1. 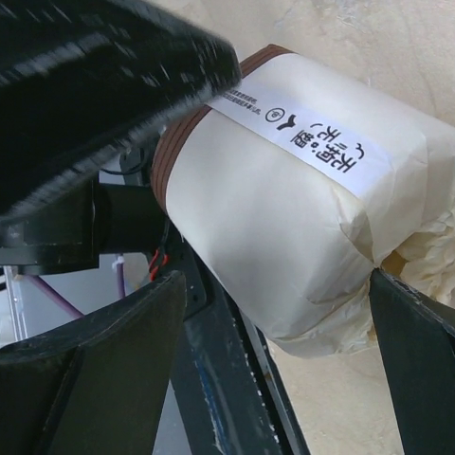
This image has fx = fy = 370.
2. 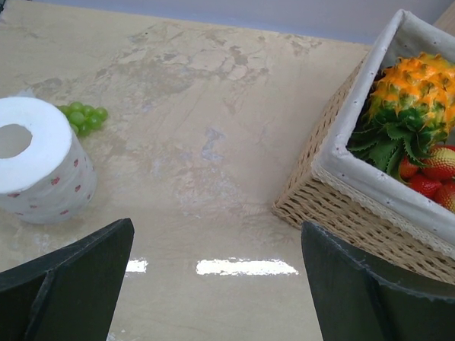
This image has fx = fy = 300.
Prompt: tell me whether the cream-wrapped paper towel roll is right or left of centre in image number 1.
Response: Right.

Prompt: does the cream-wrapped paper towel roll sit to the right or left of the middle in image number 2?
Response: Left.

